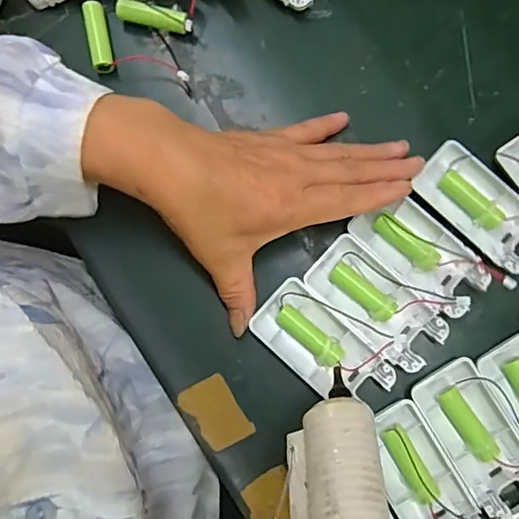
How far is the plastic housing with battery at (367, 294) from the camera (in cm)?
34.9
